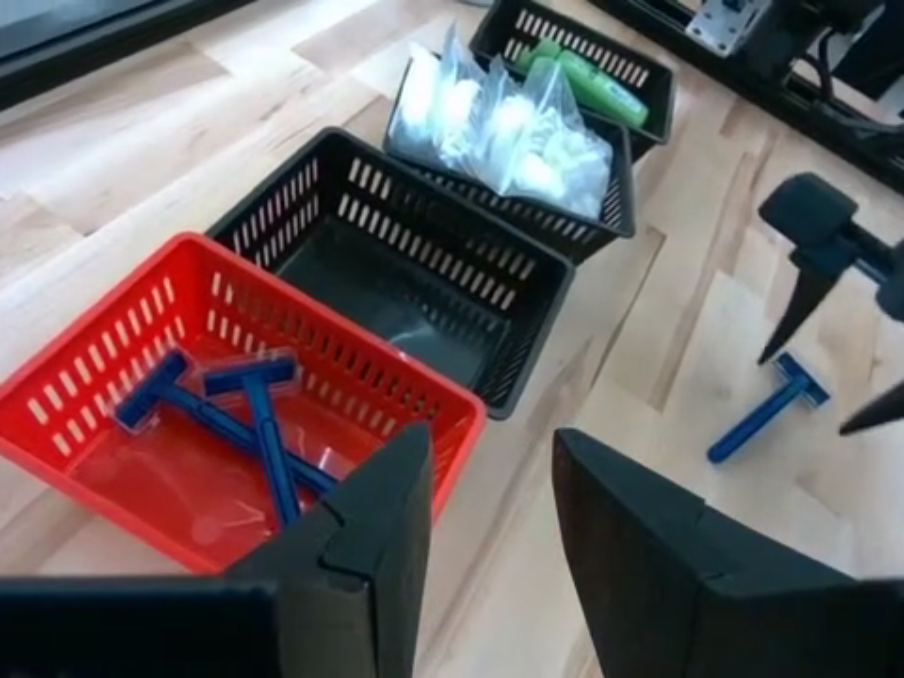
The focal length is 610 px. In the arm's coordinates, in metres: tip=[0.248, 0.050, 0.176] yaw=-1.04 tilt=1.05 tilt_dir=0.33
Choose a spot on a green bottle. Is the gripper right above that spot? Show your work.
Green bottle: pixel (597, 91)
Going straight down, the gripper lands at: (322, 651)
Gap right in the image ≈ 0.149 m
Gap up in the image ≈ 0.375 m
Image right, in the arm's axes = (cos(yaw), sin(yaw)) = (cos(-1.04), sin(-1.04)) = (0.506, -0.862)
Image up, in the arm's axes = (-sin(yaw), cos(yaw)) = (0.862, 0.506)
Move = gap right × image right + gap up × image up = 0.149 × (0.506, -0.862) + 0.375 × (0.862, 0.506) = (0.399, 0.061) m
Target = tip + move = (0.248, 0.050) + (0.399, 0.061) = (0.647, 0.111) m
Length of the move = √(0.399² + 0.061²) = 0.404 m
Lined up (within 0.02 m)? 0.404 ≥ 0.02, so no
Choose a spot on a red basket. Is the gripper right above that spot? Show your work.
Red basket: pixel (162, 479)
Going straight down, the gripper lands at: (322, 651)
Gap right in the image ≈ -0.076 m
Gap up in the image ≈ 0.062 m
Image right, in the arm's axes = (cos(yaw), sin(yaw)) = (cos(-1.04), sin(-1.04)) = (0.506, -0.862)
Image up, in the arm's axes = (-sin(yaw), cos(yaw)) = (0.862, 0.506)
Move = gap right × image right + gap up × image up = -0.076 × (0.506, -0.862) + 0.062 × (0.862, 0.506) = (0.015, 0.097) m
Target = tip + move = (0.248, 0.050) + (0.015, 0.097) = (0.263, 0.147) m
Length of the move = √(0.015² + 0.097²) = 0.098 m
Lined up (within 0.02 m)? 0.098 ≥ 0.02, so no
